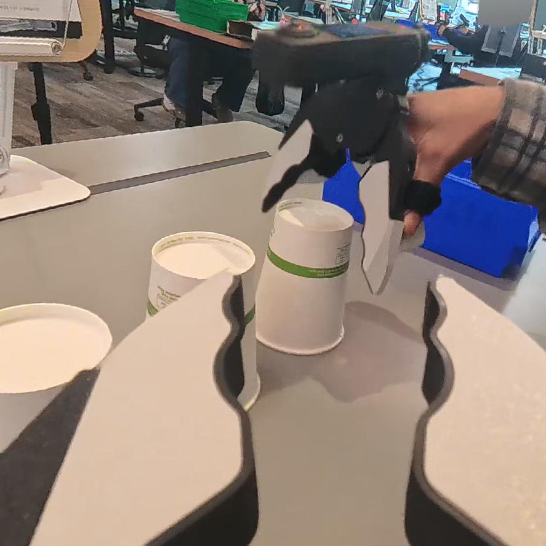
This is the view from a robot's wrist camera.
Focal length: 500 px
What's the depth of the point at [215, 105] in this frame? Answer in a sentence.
The point at [215, 105] lies at roughly 3.490 m from the camera.
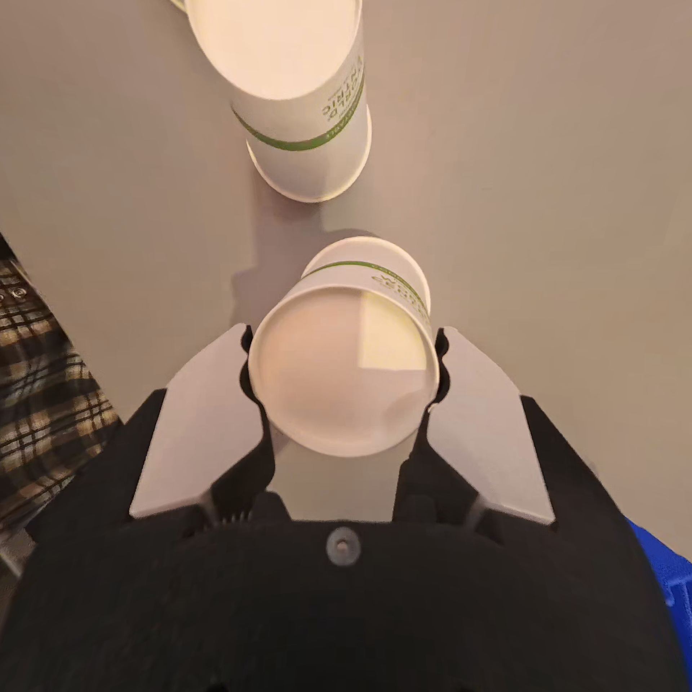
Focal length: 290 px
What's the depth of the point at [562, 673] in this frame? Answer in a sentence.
The point at [562, 673] lies at roughly 0.038 m from the camera.
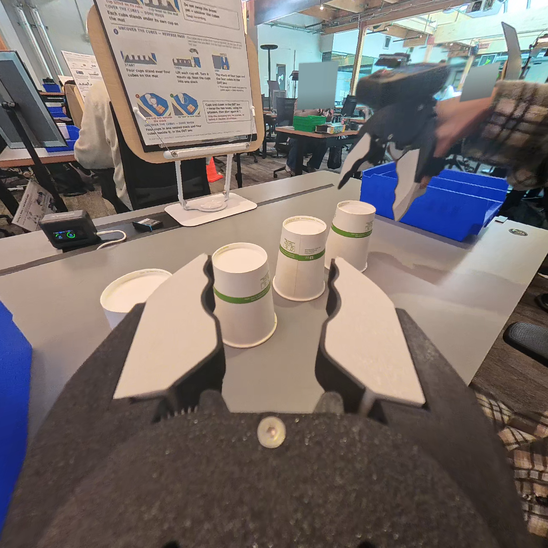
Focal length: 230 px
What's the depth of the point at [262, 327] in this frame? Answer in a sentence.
The point at [262, 327] lies at roughly 0.289 m from the camera.
